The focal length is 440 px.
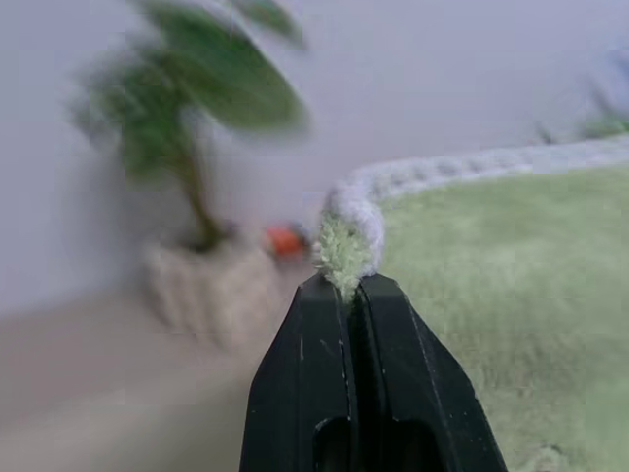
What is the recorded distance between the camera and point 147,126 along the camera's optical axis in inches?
11.97

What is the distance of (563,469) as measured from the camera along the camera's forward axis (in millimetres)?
94

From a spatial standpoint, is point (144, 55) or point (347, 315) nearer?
point (347, 315)

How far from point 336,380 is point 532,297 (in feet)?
0.270

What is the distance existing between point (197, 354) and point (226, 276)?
0.068 m

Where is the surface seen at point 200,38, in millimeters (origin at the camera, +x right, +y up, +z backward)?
(-75, 130, -286)

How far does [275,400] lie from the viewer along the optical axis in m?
0.062

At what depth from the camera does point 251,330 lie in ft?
1.226

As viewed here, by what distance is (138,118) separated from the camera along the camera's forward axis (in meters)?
0.298

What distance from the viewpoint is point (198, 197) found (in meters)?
0.359

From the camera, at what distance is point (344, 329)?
73 mm

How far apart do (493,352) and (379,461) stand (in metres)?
0.057

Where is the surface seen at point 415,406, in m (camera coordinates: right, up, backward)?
(0.014, -0.024, -0.061)

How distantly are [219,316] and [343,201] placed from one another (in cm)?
28.8

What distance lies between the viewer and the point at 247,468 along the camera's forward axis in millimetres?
54

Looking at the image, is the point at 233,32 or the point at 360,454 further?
the point at 233,32

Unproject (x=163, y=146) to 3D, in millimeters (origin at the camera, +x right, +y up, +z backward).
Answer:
(-116, 68, -333)

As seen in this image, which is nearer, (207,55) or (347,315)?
(347,315)

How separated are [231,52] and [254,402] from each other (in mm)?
287

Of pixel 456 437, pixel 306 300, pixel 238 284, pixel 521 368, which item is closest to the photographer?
pixel 456 437

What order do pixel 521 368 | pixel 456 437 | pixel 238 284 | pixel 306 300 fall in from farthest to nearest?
1. pixel 238 284
2. pixel 521 368
3. pixel 306 300
4. pixel 456 437

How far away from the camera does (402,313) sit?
0.248ft

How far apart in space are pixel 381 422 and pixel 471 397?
1.5cm
